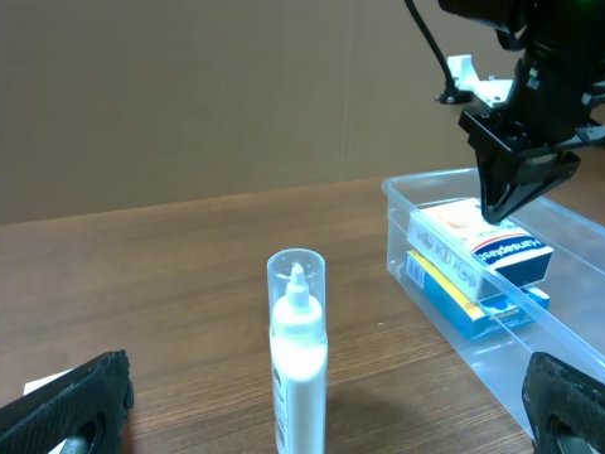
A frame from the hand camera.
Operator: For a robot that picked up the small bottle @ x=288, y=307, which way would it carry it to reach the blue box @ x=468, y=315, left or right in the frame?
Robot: Right.
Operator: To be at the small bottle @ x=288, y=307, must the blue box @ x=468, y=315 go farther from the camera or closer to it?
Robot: Closer.
